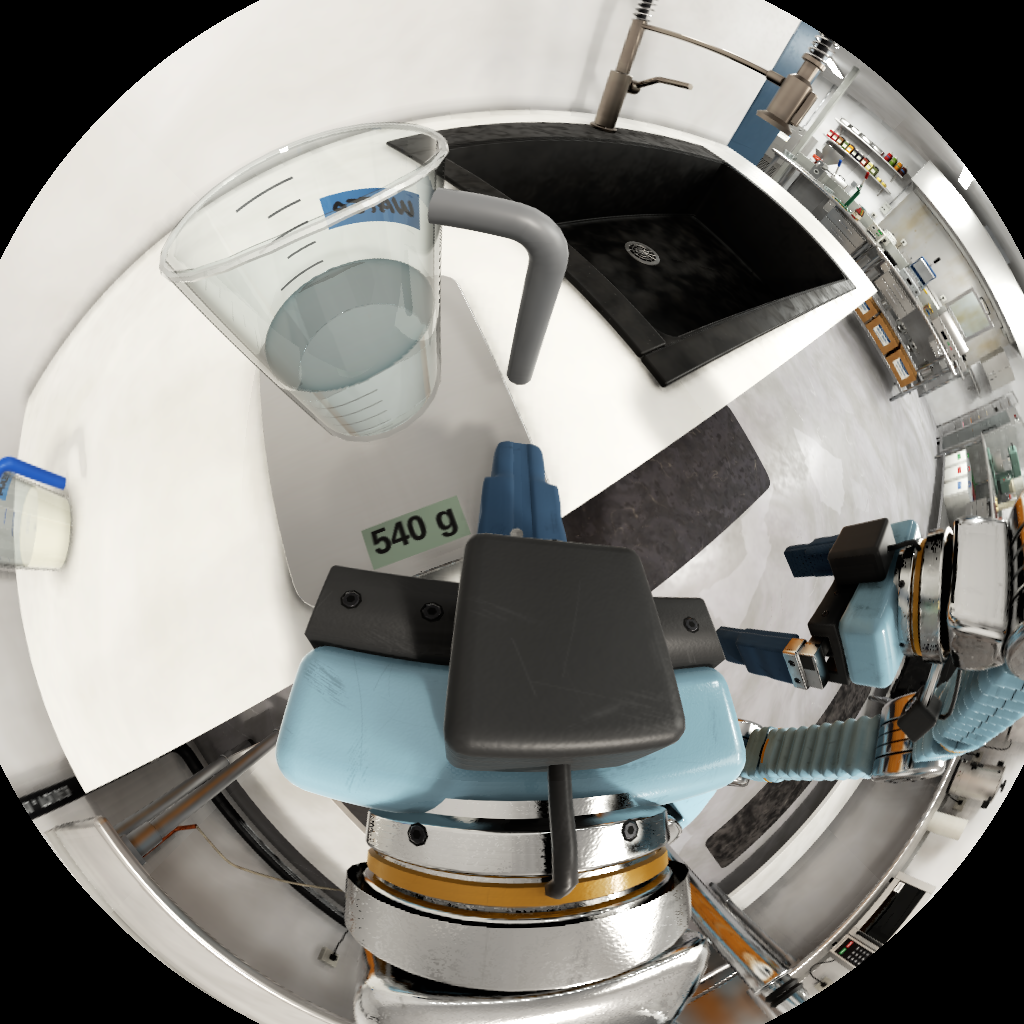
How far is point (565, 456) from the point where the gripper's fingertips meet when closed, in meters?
0.08

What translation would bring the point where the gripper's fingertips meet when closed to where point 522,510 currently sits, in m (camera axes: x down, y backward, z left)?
(0.019, 0.044, -0.002)

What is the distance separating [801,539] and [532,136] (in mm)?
1887

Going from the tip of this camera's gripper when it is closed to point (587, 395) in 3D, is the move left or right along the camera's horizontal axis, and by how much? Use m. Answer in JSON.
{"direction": "right", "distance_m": 0.054}

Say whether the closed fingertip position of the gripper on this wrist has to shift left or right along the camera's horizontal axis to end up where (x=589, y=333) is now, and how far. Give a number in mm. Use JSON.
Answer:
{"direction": "right", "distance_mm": 62}

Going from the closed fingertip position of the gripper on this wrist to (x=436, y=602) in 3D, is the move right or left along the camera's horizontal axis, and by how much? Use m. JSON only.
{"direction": "left", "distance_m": 0.017}

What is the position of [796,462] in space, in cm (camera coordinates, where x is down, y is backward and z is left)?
(-26.3, -138.0, -151.4)

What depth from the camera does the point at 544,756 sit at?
0.03 m

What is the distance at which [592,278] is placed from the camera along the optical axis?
25.7cm

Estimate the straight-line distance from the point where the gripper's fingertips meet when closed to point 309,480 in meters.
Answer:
0.13

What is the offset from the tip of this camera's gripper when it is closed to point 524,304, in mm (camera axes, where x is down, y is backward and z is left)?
(-61, 40, -3)

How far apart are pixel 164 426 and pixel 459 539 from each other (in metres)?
0.31

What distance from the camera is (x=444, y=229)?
26.3 centimetres

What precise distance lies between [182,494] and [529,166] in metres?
0.71

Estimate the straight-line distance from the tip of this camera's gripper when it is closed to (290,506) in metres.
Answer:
0.14

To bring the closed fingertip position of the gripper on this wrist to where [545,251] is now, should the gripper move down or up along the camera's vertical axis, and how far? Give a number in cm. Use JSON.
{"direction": "up", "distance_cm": 6.4}

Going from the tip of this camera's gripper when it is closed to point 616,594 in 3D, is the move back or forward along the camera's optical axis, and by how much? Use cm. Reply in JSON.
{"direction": "back", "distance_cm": 10.7}

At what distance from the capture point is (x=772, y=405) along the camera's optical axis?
1426 millimetres

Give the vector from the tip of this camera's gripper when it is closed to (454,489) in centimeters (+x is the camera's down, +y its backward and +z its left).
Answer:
(0.7, -4.0, 3.5)

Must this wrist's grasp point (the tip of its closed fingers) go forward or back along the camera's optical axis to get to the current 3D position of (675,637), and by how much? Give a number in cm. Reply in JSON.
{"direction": "back", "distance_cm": 8.7}
